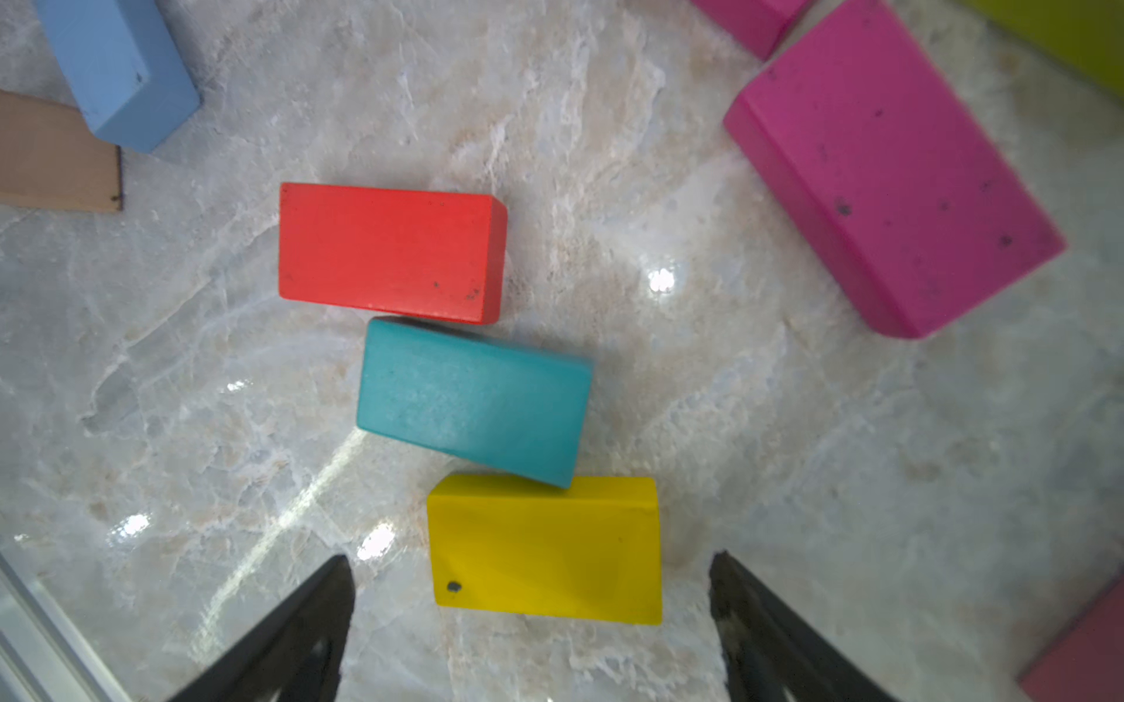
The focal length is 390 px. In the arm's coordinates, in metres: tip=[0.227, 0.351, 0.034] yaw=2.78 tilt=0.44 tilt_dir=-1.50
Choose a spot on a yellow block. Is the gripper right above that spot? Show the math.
Yellow block: pixel (545, 550)
Going straight down, the gripper lands at: (544, 560)
Gap right in the image ≈ 0.000 m
Gap up in the image ≈ 0.002 m
Image right, in the arm's axes = (cos(yaw), sin(yaw)) = (cos(2.78), sin(2.78)) = (-0.935, 0.354)
Image up, in the arm's axes = (-sin(yaw), cos(yaw)) = (-0.354, -0.935)
Move = gap right × image right + gap up × image up = 0.000 × (-0.935, 0.354) + 0.002 × (-0.354, -0.935) = (-0.001, -0.002) m
New position = tip + move = (0.227, 0.351) + (-0.001, -0.002) = (0.226, 0.349) m
Length of the move = √((-0.001)² + (-0.002)²) = 0.002 m
Lined up (within 0.02 m)? 0.002 < 0.02, so yes
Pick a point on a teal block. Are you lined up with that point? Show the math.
Teal block: pixel (475, 401)
Going straight down, the gripper lands at: (544, 560)
Gap right in the image ≈ -0.019 m
Gap up in the image ≈ 0.038 m
Image right, in the arm's axes = (cos(yaw), sin(yaw)) = (cos(2.78), sin(2.78)) = (-0.935, 0.354)
Image up, in the arm's axes = (-sin(yaw), cos(yaw)) = (-0.354, -0.935)
Move = gap right × image right + gap up × image up = -0.019 × (-0.935, 0.354) + 0.038 × (-0.354, -0.935) = (0.004, -0.042) m
New position = tip + move = (0.227, 0.351) + (0.004, -0.042) = (0.231, 0.309) m
Length of the move = √(0.004² + (-0.042)²) = 0.042 m
Lined up (within 0.02 m)? 0.042 ≥ 0.02, so no
